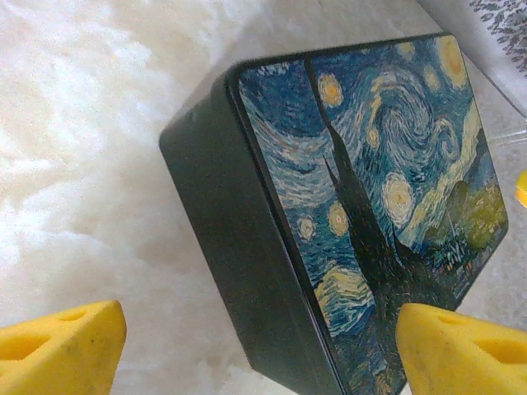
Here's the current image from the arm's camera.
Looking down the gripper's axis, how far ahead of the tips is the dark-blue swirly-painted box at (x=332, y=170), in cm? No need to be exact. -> Roughly 8 centimetres
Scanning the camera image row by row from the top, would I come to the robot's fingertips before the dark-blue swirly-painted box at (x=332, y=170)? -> No
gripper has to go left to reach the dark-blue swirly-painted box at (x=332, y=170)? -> No
